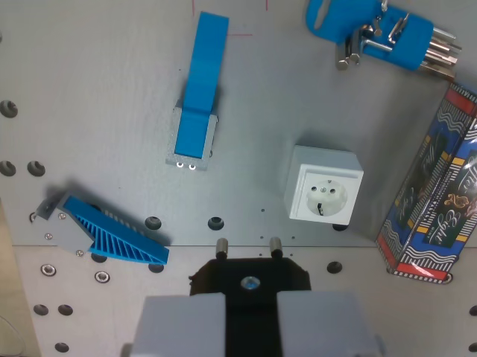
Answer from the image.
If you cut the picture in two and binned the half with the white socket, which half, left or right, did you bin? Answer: right
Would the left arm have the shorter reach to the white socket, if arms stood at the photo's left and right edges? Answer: no
